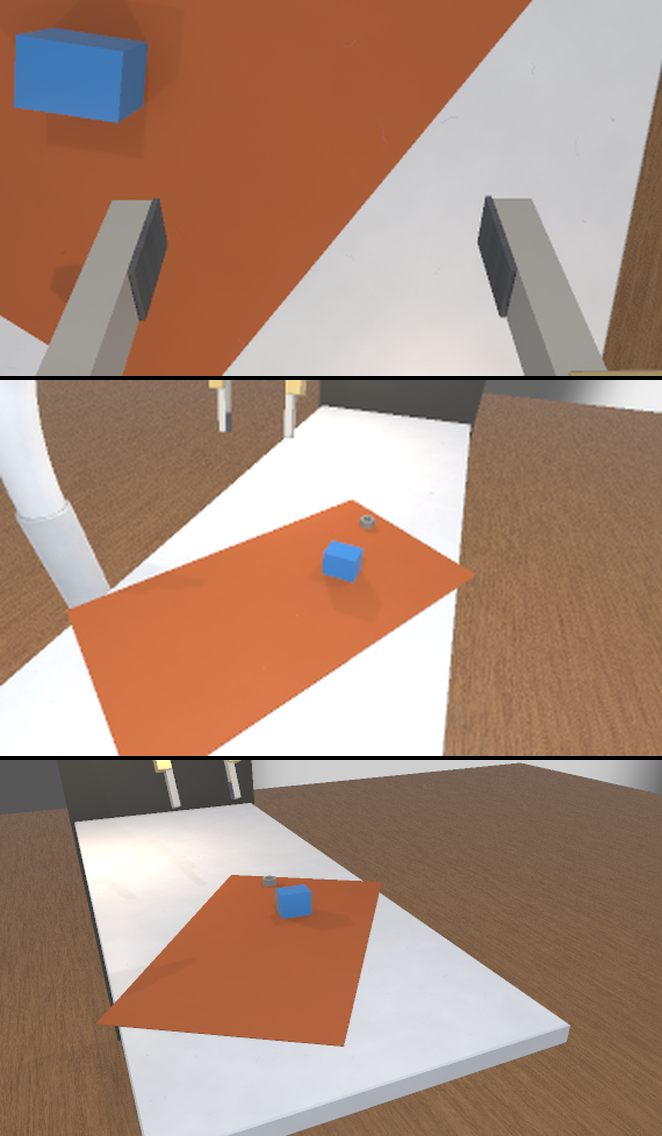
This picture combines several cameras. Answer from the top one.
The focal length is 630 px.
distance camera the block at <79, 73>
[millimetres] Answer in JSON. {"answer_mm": 319}
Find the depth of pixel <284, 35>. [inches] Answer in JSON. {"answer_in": 13.9}
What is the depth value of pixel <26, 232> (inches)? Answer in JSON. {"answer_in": 15.6}
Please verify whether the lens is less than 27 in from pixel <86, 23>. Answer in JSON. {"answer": true}
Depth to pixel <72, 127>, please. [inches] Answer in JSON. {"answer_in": 14.7}
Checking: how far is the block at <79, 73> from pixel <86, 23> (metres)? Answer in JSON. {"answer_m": 0.050}
